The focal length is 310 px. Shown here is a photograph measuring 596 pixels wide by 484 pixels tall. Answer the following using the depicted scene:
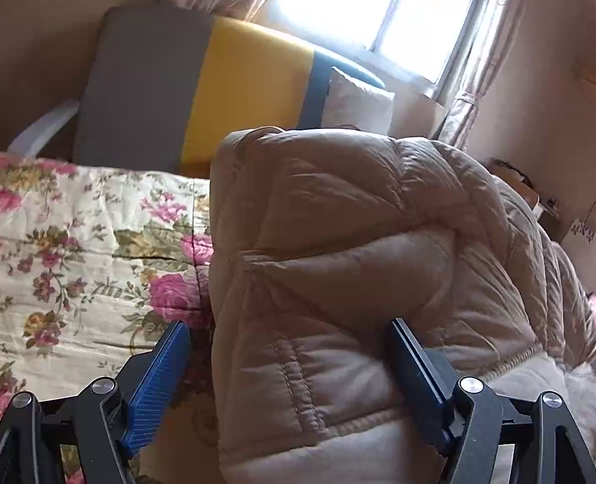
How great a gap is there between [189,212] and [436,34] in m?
1.84

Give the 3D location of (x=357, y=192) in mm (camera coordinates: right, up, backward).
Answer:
(26, 22, -134)

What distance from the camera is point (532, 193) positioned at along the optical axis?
1.75 meters

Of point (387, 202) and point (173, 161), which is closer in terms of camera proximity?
point (387, 202)

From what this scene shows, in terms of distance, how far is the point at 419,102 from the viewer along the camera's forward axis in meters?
1.58

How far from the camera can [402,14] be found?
50.29 inches

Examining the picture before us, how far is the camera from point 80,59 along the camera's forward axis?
814 millimetres

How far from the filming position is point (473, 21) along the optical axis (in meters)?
1.32

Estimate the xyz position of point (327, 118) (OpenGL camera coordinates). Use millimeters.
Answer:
(107, 447, -1055)

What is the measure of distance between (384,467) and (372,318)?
60 millimetres

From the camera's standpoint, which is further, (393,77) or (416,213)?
(393,77)

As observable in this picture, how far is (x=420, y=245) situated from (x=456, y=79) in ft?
6.35

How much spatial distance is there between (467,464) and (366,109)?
1.14 m

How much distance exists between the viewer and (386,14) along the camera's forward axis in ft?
4.11

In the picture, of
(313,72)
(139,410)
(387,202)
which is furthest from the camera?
(313,72)

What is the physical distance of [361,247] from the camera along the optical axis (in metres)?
0.13

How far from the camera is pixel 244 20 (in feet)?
3.07

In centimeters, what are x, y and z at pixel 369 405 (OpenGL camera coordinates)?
(2.4, -5.4, -9.0)

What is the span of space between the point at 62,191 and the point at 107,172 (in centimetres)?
8.4

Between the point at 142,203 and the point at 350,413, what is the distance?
354 mm

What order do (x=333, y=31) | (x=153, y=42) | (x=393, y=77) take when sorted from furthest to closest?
(x=393, y=77) > (x=333, y=31) > (x=153, y=42)

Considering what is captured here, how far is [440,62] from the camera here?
1516mm
